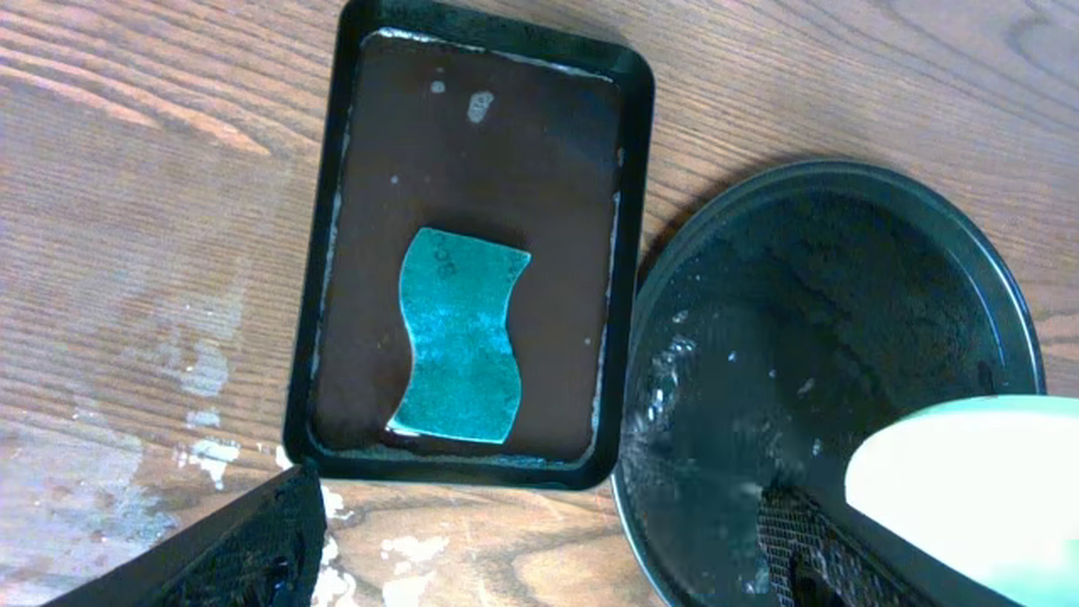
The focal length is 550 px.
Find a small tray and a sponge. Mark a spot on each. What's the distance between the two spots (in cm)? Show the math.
Small tray: at (506, 152), depth: about 34.9 cm
Sponge: at (459, 338), depth: about 32.8 cm
Offset in the image plane: about 12.0 cm
Depth offset = 34.9 - 32.8 = 2.1 cm
Distance = sqrt(offset in the image plane^2 + depth offset^2) = sqrt(12.0^2 + 2.1^2) = 12.2 cm
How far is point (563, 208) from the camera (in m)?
0.356
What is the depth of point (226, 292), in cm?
31.5
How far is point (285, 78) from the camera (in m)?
0.326
